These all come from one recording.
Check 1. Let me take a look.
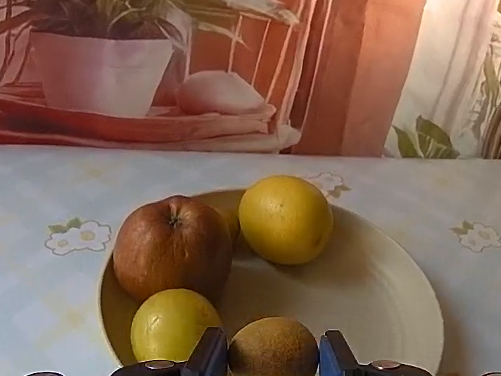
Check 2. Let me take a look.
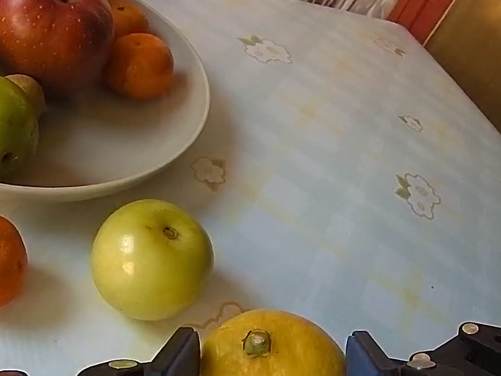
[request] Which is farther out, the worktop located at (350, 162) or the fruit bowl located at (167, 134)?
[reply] It would be the worktop.
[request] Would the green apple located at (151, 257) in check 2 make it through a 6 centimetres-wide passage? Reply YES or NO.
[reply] YES.
